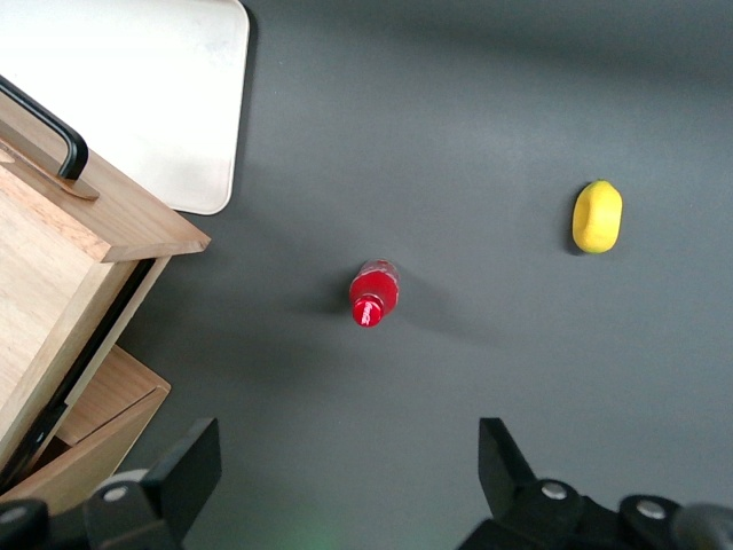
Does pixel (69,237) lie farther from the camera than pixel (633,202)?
no
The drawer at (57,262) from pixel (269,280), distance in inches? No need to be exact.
I get 10 in.
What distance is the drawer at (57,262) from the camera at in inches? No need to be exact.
Depth: 15 in.
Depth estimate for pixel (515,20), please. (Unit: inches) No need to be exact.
Estimated at 21 in.
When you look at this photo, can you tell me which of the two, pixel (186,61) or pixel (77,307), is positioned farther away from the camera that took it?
My answer is pixel (186,61).
